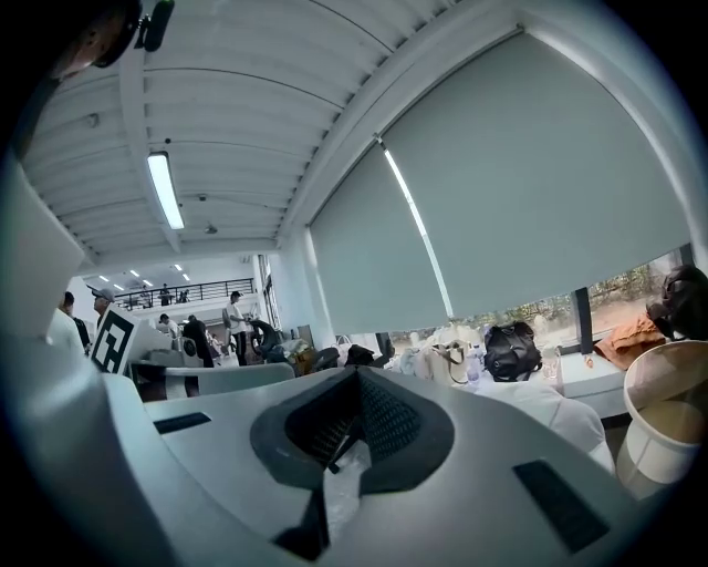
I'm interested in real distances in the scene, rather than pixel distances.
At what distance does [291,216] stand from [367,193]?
1549 mm

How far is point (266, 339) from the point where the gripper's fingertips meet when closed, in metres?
0.832

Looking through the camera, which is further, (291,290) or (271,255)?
(271,255)

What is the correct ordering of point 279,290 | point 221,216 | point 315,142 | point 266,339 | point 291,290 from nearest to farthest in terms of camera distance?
1. point 266,339
2. point 315,142
3. point 221,216
4. point 291,290
5. point 279,290

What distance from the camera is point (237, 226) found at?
2.558 metres

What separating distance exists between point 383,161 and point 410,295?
127.4 centimetres

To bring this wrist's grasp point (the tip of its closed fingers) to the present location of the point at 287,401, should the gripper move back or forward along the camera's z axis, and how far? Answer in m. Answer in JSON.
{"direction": "back", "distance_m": 0.044}

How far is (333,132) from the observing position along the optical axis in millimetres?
1414

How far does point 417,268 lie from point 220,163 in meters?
2.393

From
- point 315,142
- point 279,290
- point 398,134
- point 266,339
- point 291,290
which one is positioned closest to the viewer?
point 266,339

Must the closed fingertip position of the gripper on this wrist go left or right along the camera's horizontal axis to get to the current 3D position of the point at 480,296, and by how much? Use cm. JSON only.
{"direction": "right", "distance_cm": 79.0}

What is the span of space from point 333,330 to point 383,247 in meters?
1.474

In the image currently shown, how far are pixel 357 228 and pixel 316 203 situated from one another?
0.933m

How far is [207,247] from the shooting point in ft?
8.300

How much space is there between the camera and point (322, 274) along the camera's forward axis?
96.76 inches

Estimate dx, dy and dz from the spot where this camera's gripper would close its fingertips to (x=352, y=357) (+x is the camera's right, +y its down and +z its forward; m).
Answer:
(-0.044, 0.692, 1.549)

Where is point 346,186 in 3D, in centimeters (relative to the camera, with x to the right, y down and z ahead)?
(-12.3, -116.9, 181.0)

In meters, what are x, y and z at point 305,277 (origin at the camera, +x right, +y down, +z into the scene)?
(-0.782, -0.121, 2.482)

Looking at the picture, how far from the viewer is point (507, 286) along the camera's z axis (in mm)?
788

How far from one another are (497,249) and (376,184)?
1.193 meters

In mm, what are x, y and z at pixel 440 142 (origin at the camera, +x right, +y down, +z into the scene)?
(617, -1057, 934)

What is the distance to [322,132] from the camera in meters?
1.450

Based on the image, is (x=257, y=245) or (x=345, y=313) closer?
(x=345, y=313)

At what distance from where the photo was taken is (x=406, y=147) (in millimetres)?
1157

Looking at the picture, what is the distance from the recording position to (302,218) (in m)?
2.550

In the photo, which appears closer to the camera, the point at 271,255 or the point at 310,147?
the point at 310,147

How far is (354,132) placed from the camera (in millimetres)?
1345
